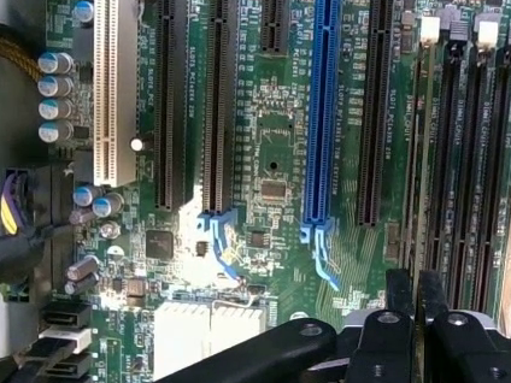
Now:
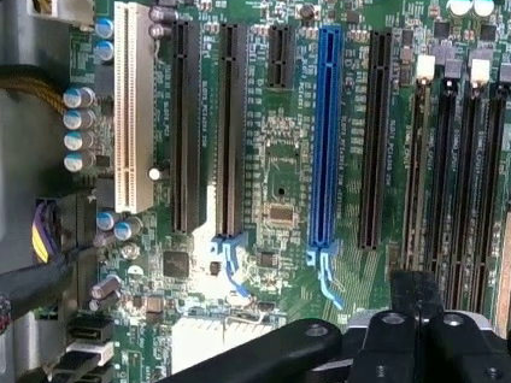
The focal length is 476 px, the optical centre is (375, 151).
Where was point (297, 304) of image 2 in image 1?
[289, 287]
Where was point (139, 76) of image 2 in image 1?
[121, 39]
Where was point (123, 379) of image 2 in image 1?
[101, 369]
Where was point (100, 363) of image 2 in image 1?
[76, 350]
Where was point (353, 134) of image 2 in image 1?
[351, 104]
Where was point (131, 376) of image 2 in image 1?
[110, 365]
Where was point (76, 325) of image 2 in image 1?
[50, 310]
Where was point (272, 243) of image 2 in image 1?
[264, 222]
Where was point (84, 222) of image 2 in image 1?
[60, 197]
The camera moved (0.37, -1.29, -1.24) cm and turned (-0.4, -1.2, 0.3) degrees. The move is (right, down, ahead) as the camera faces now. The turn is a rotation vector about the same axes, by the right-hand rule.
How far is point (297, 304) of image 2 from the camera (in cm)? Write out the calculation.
Match in image 1: (289, 287)
Lens distortion: small
With the camera's turn undone = (289, 287) rotated by (0.4, 1.2, -0.3) degrees = (300, 283)
Parallax in y = 283 - 304 = -21 px
Pixels from centre = 283 - 151 = 132 px
Depth = (focal length * move down - pixels from centre * move ahead) / parallax = (476 * (-1.29) - 132 * (-1.24)) / (-21) = (-614.04 - (-163.68)) / (-21) = -450.36 / (-21) = 21.4 cm
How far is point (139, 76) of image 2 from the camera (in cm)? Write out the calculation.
Match in image 1: (121, 39)
Lens distortion: small
With the camera's turn undone = (121, 39) rotated by (0.4, 1.2, -0.3) degrees = (133, 38)
Parallax in y = 38 - 76 = -38 px
Pixels from centre = 38 - 151 = -113 px
Depth = (focal length * move down - pixels from centre * move ahead) / parallax = (476 * (-1.29) - (-113) * (-1.24)) / (-38) = (-614.04 - 140.12) / (-38) = -754.16 / (-38) = 19.8 cm
